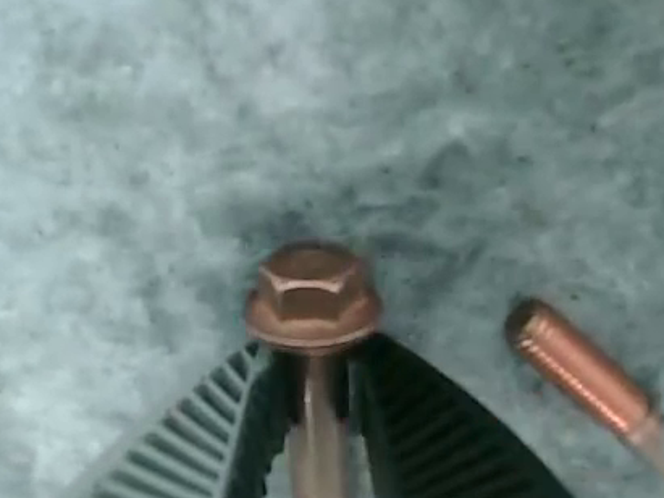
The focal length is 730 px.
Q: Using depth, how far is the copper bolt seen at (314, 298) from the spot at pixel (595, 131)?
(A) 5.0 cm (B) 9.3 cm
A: (A)
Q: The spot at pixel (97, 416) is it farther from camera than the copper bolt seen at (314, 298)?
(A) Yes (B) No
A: (A)
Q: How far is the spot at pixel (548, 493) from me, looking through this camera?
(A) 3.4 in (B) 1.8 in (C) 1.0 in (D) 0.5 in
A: (A)
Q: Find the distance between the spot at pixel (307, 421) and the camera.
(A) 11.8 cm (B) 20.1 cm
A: (A)
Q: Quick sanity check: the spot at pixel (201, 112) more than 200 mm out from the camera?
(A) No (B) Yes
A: (A)
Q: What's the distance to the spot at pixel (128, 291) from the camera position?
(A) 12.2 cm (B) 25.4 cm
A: (A)
